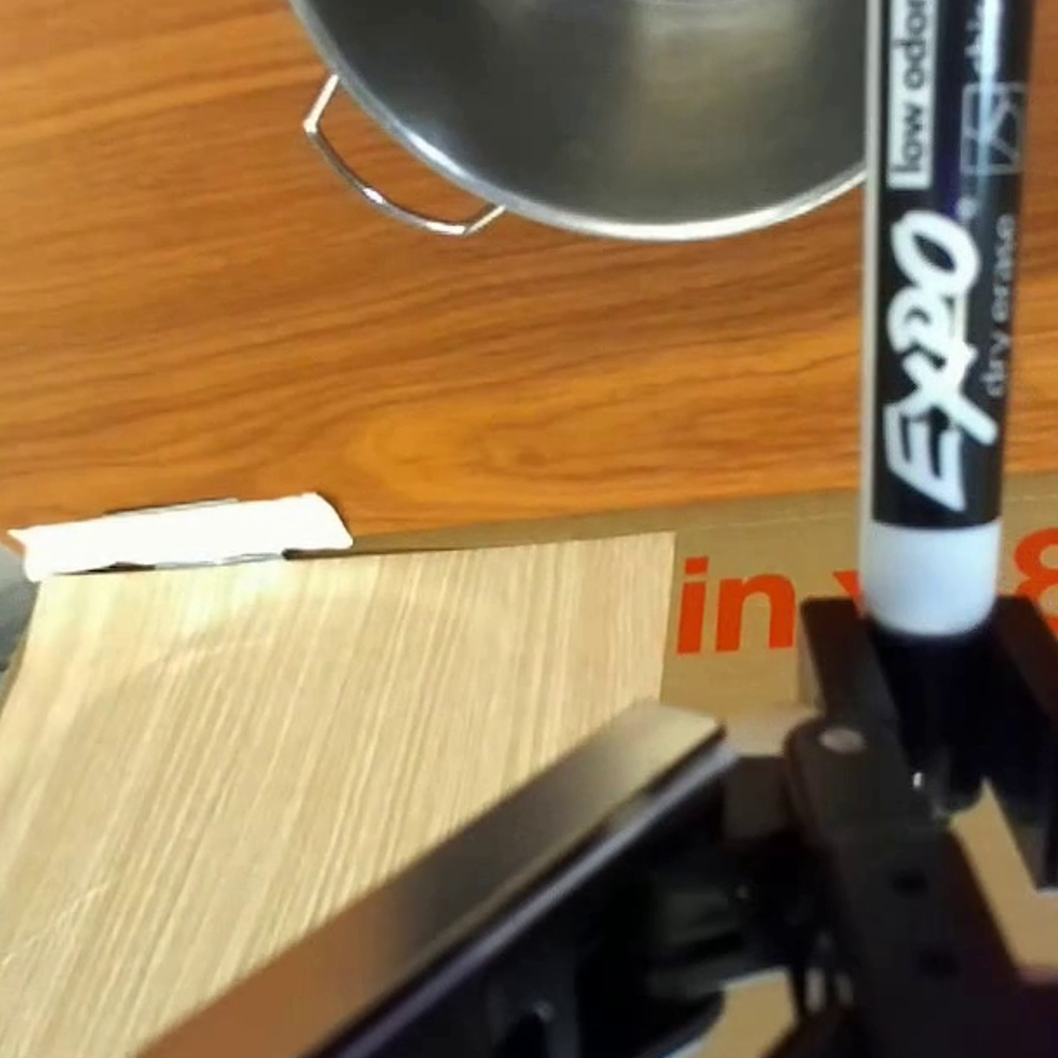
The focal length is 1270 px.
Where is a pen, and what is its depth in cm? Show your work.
Location: (972, 65)
Edge pixels: (863, 273), (1014, 274)
Size in the image = √((1014 − 863)² + (274 − 273)²) = 151 px
Real size ≈ 1.6 cm
Distance from the camera = focal length × real size / size in the image = 1270 × 1.6 / 151 = 13.5 cm
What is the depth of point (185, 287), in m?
0.321
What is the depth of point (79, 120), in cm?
28.3
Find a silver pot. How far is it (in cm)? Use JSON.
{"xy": [601, 56], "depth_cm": 23.1}
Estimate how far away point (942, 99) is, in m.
0.127
